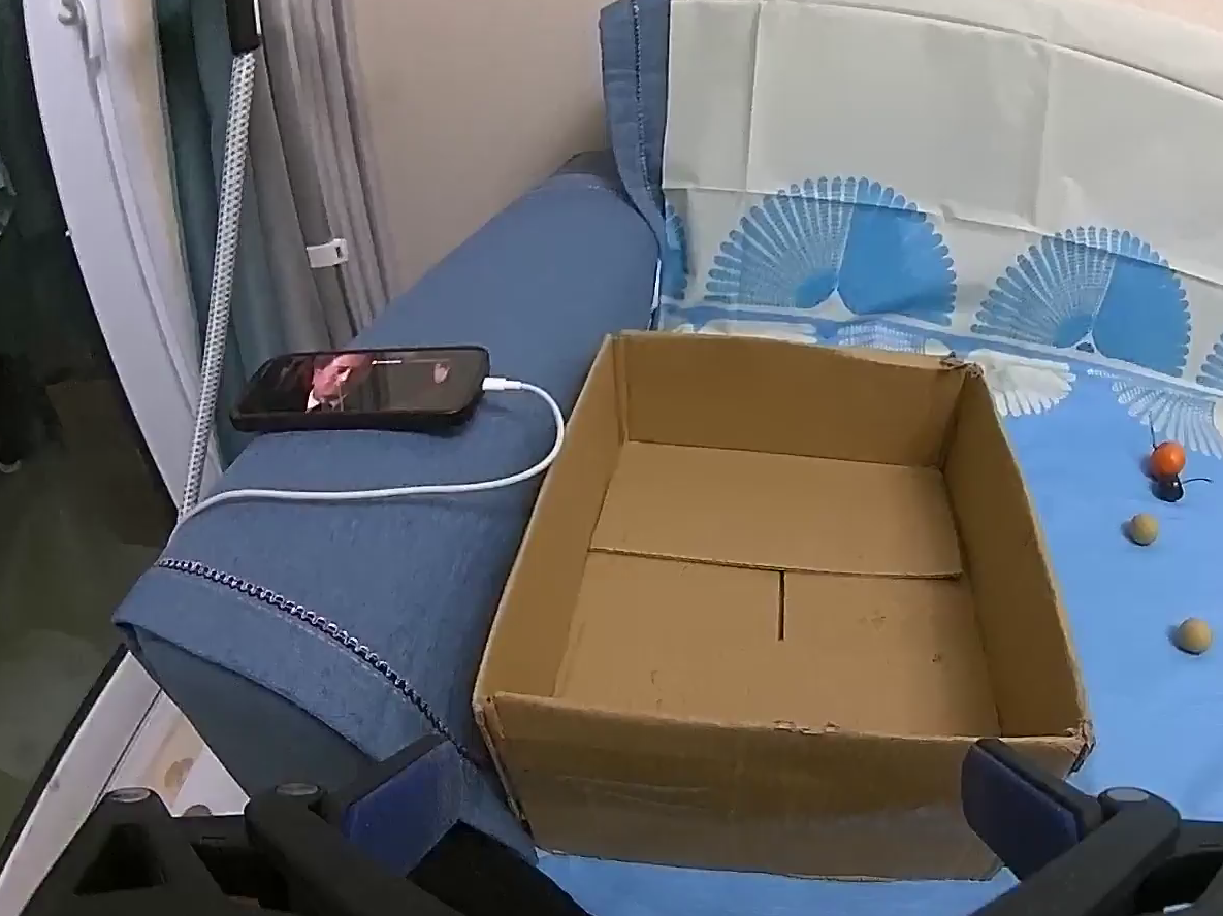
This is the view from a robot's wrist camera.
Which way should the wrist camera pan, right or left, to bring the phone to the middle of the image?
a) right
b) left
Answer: b
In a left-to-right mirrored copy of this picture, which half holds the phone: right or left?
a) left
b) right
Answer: b
